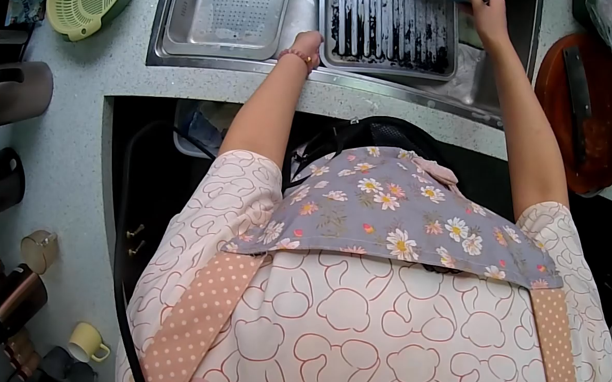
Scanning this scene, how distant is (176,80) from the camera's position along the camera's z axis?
1.762 feet

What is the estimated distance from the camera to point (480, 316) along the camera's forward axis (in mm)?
169

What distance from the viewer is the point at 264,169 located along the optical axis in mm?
334

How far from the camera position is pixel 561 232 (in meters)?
0.26

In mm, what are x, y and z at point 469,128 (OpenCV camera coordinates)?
(321, -133, 566)

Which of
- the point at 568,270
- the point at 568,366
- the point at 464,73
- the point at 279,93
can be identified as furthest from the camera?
the point at 464,73

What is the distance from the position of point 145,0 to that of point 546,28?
84.1 cm

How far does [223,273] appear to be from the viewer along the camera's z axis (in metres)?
0.18

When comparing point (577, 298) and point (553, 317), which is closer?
point (553, 317)

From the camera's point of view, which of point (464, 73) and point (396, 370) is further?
point (464, 73)

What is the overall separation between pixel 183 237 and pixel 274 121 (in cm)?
21.0

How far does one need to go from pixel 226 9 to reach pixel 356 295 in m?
0.66

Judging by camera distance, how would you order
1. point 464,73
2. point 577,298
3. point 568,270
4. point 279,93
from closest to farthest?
1. point 577,298
2. point 568,270
3. point 279,93
4. point 464,73

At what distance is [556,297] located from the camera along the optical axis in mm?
163

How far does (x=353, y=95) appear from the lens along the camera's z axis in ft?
1.82

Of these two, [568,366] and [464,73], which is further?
[464,73]

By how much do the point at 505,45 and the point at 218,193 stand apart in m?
0.43

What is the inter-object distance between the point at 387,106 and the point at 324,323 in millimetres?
478

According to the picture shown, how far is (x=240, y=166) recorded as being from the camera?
318 millimetres

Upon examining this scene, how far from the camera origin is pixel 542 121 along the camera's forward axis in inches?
12.66

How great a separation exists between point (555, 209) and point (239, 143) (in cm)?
37.2

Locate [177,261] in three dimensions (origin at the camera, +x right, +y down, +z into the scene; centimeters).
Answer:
(-8.9, 4.6, 20.0)

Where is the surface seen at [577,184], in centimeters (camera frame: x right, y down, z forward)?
(64.1, -3.4, 55.1)
